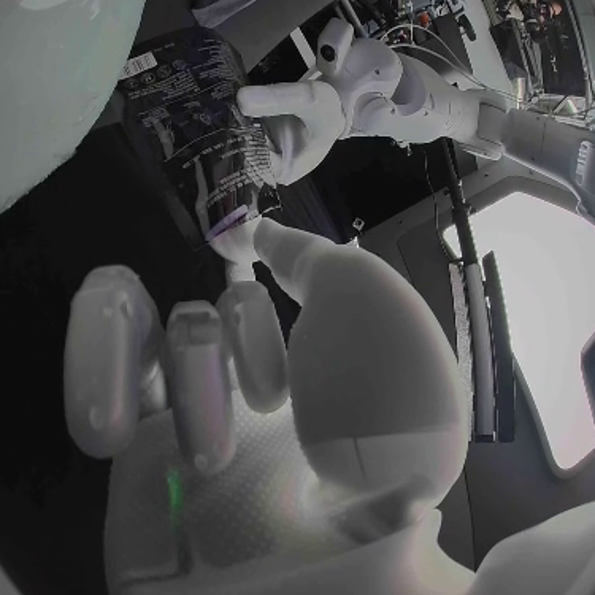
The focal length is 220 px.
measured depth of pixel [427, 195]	2424 millimeters
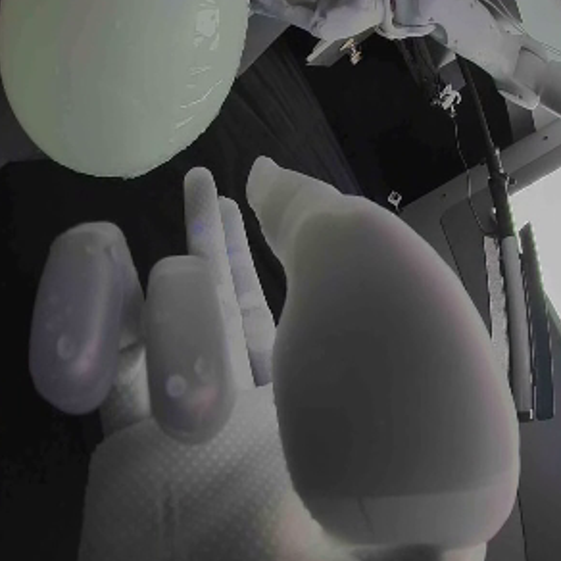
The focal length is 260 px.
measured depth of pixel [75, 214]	497 millimeters
